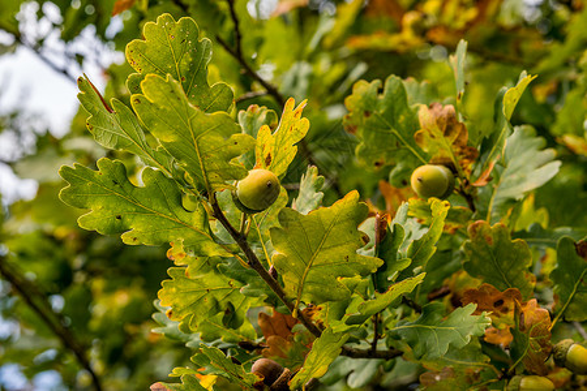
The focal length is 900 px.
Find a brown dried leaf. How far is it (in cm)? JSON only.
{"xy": [536, 336], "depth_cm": 45.3}
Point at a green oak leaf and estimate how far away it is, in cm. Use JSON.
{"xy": [136, 207], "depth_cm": 42.2}
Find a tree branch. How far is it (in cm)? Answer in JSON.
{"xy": [282, 293], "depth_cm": 42.7}
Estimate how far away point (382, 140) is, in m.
0.556
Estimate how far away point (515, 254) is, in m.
0.485
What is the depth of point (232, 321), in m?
0.472
